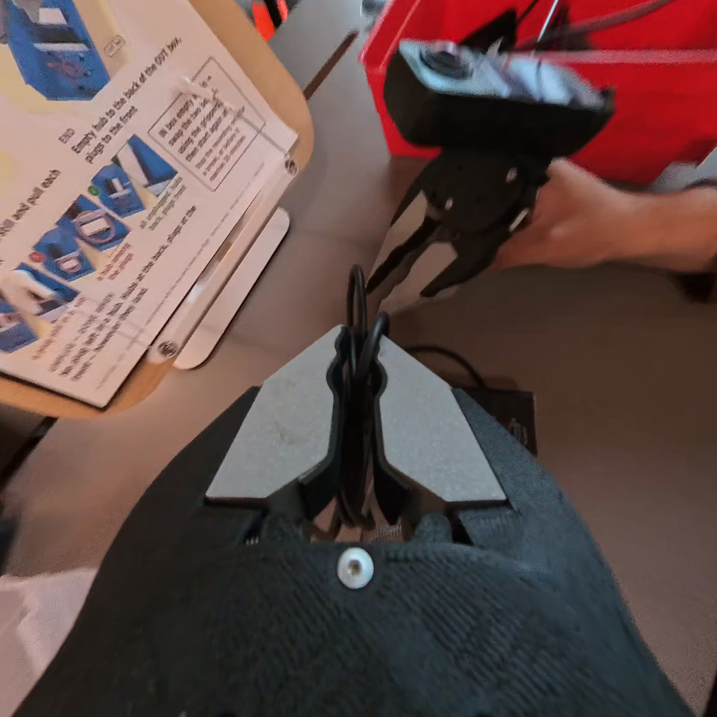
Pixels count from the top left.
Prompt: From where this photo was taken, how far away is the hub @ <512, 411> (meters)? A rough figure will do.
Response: 0.22

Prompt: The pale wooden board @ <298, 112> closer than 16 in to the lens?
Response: yes

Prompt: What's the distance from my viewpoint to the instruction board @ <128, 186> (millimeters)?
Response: 217

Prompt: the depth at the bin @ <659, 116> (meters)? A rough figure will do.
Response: 0.23

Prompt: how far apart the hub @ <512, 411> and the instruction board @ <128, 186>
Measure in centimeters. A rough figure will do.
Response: 32

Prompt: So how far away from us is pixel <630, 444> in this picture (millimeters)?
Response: 221

